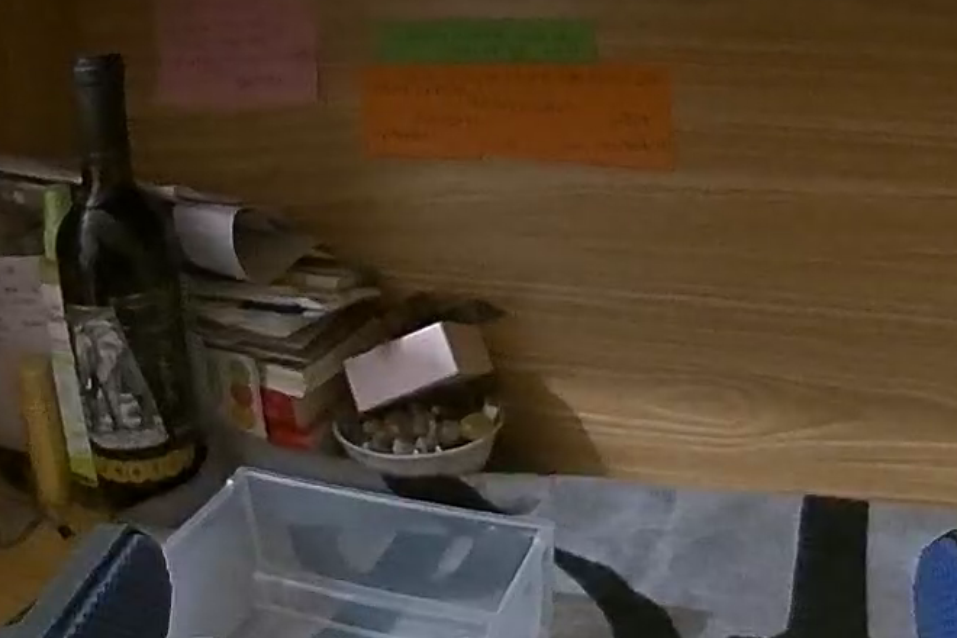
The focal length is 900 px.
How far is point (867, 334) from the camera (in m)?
0.524
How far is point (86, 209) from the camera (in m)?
0.446
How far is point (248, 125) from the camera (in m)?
0.608
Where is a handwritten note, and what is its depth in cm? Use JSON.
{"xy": [476, 110], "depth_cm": 55.7}
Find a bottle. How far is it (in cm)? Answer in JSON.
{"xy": [122, 293], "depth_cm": 44.9}
